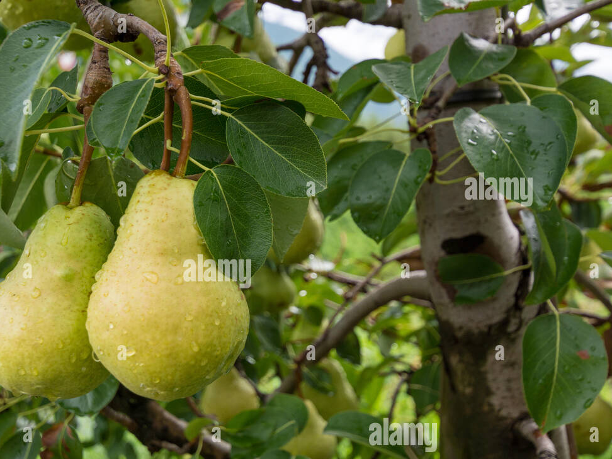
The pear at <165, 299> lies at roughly 47.1 centimetres from the camera.
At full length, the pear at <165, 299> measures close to 10.9 centimetres.
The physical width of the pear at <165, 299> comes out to 7.2 centimetres.
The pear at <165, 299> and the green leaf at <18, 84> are 11.8 centimetres apart.
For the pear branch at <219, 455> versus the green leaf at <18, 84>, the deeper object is the pear branch.
